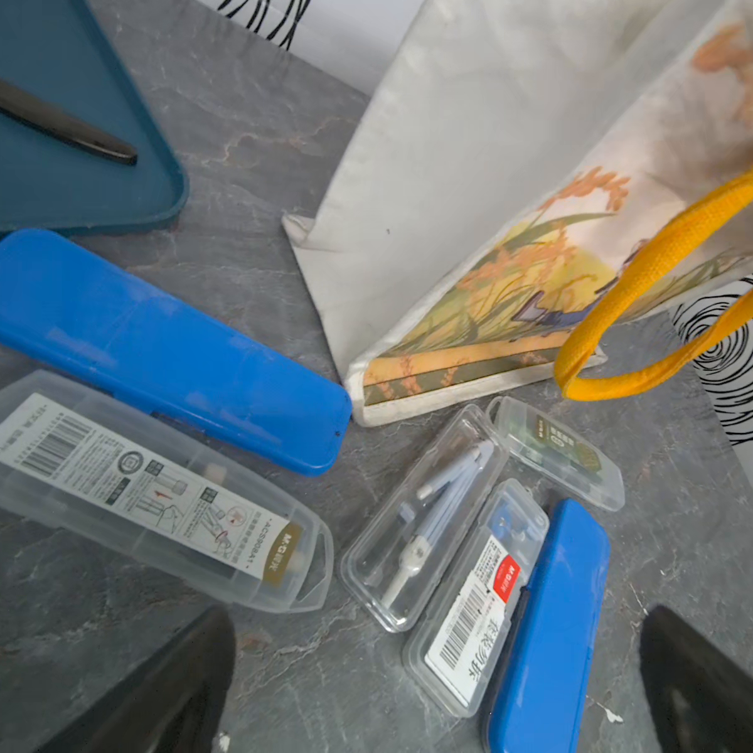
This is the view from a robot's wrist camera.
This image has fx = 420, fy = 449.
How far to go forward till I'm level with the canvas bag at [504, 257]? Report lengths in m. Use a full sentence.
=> Depth-wise, along the approach, the canvas bag at [504, 257] lies in front of the fingers by 0.142 m.
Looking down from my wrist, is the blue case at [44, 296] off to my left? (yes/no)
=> Yes
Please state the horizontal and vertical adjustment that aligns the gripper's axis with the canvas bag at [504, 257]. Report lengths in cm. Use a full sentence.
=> In the gripper's frame, pointing the fingers straight at the canvas bag at [504, 257] calls for a shift of 3.1 cm to the right and 4.6 cm up.
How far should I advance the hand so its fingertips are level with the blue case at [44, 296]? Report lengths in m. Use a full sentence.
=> In the pointing direction, the distance still to close between the jaws and the blue case at [44, 296] is 0.106 m.
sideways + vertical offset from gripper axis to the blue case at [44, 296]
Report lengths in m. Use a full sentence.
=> The alignment correction needed for the blue case at [44, 296] in the tool frame is 0.162 m to the left and 0.039 m up.
